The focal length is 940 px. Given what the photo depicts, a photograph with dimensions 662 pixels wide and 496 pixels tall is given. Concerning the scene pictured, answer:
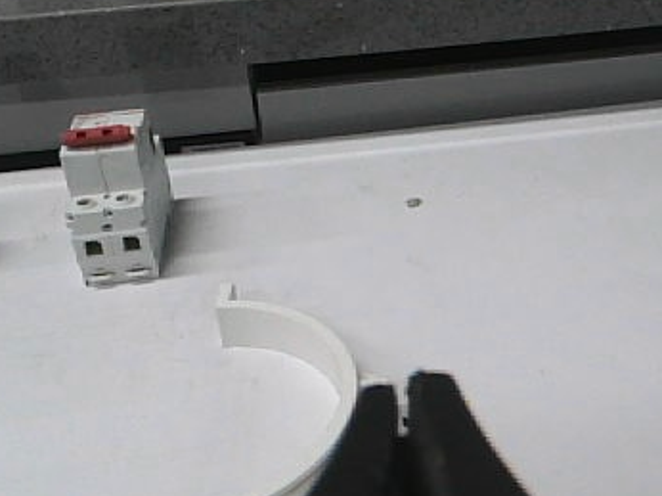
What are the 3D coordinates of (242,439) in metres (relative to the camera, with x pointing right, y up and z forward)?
(-0.034, -0.073, 0.369)

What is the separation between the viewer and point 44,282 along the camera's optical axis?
0.473 meters

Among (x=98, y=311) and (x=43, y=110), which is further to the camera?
(x=43, y=110)

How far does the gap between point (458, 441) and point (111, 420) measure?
31.1 cm

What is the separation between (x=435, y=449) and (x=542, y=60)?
0.506 metres

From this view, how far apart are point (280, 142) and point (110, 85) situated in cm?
10.5

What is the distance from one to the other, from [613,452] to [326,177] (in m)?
0.248

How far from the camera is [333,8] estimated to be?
1.713 feet

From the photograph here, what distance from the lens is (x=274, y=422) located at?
0.375 meters

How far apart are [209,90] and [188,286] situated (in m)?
0.148

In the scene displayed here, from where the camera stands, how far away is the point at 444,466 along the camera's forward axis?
0.091 m

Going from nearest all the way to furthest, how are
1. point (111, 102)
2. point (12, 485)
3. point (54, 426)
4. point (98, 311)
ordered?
point (12, 485)
point (54, 426)
point (98, 311)
point (111, 102)

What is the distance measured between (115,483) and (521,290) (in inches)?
7.57

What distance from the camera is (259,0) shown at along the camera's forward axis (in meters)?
0.518

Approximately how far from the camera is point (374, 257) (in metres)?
0.463

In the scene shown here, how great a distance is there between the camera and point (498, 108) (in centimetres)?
58.0

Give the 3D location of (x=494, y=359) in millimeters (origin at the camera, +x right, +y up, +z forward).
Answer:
(68, -46, 392)

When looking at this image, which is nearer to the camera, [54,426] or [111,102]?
[54,426]

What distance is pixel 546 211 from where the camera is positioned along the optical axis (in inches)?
19.05

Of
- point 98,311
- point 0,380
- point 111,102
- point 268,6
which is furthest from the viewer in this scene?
point 111,102

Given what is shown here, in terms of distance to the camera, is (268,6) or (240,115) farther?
(240,115)

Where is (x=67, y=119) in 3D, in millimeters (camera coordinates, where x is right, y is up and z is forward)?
(-154, 76, 566)

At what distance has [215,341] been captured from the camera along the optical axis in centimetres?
42.1
